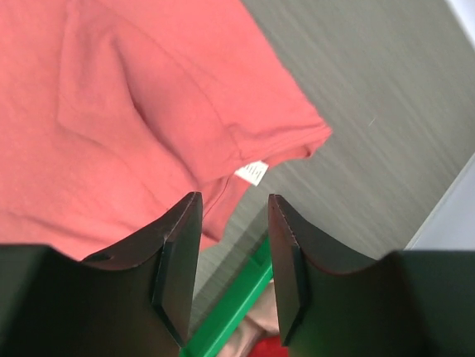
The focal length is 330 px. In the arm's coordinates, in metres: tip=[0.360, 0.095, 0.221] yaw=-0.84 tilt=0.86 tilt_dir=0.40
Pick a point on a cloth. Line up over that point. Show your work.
Cloth: at (259, 325)
Where the gripper would land: (170, 163)
Gap right in the image ≈ 0.077 m
Gap up in the image ≈ -0.159 m
Image right, in the arm's axes = (cos(yaw), sin(yaw)) = (cos(-0.84), sin(-0.84)) = (0.667, -0.745)
Image up, in the arm's axes = (-sin(yaw), cos(yaw)) = (0.745, 0.667)
Move = gap right * image right + gap up * image up = 0.077 * (0.667, -0.745) + (-0.159) * (0.745, 0.667) = (-0.067, -0.163) m
New position = tip + move = (0.360, 0.095) + (-0.067, -0.163) = (0.293, -0.068) m
Length of the move = sqrt((-0.067)^2 + (-0.163)^2) = 0.176 m
Lined up already (within 0.02 m)? 0.176 >= 0.02, so no
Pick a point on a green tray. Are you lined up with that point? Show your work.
Green tray: at (247, 288)
Where the gripper would land: (170, 163)
Gap right in the image ≈ 0.069 m
Gap up in the image ≈ -0.127 m
Image right, in the arm's axes = (cos(yaw), sin(yaw)) = (cos(-0.84), sin(-0.84)) = (0.667, -0.745)
Image up, in the arm's axes = (-sin(yaw), cos(yaw)) = (0.745, 0.667)
Move = gap right * image right + gap up * image up = 0.069 * (0.667, -0.745) + (-0.127) * (0.745, 0.667) = (-0.049, -0.136) m
New position = tip + move = (0.360, 0.095) + (-0.049, -0.136) = (0.311, -0.041) m
Length of the move = sqrt((-0.049)^2 + (-0.136)^2) = 0.145 m
Lined up (within 0.02 m)? 0.145 >= 0.02, so no
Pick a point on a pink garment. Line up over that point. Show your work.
Pink garment: at (131, 84)
Where the gripper would land: (170, 163)
Gap right in the image ≈ -0.038 m
Gap up in the image ≈ 0.079 m
Image right, in the arm's axes = (cos(yaw), sin(yaw)) = (cos(-0.84), sin(-0.84)) = (0.667, -0.745)
Image up, in the arm's axes = (-sin(yaw), cos(yaw)) = (0.745, 0.667)
Move = gap right * image right + gap up * image up = -0.038 * (0.667, -0.745) + 0.079 * (0.745, 0.667) = (0.034, 0.081) m
New position = tip + move = (0.360, 0.095) + (0.034, 0.081) = (0.394, 0.176) m
Length of the move = sqrt(0.034^2 + 0.081^2) = 0.088 m
Lined up already (within 0.02 m)? 0.088 >= 0.02, so no
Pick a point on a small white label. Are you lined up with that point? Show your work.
Small white label: at (251, 172)
Where the gripper would land: (170, 163)
Gap right in the image ≈ 0.090 m
Gap up in the image ≈ -0.012 m
Image right, in the arm's axes = (cos(yaw), sin(yaw)) = (cos(-0.84), sin(-0.84)) = (0.667, -0.745)
Image up, in the arm's axes = (-sin(yaw), cos(yaw)) = (0.745, 0.667)
Move = gap right * image right + gap up * image up = 0.090 * (0.667, -0.745) + (-0.012) * (0.745, 0.667) = (0.051, -0.075) m
New position = tip + move = (0.360, 0.095) + (0.051, -0.075) = (0.411, 0.020) m
Length of the move = sqrt(0.051^2 + (-0.075)^2) = 0.091 m
Lined up (within 0.02 m)? 0.091 >= 0.02, so no
